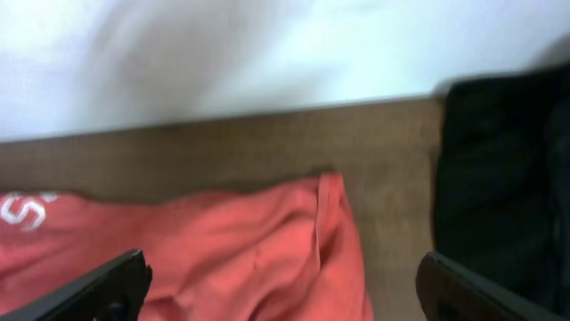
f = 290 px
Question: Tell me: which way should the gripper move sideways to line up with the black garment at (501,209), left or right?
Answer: right

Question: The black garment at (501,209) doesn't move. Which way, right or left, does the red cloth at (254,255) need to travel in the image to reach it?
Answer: right

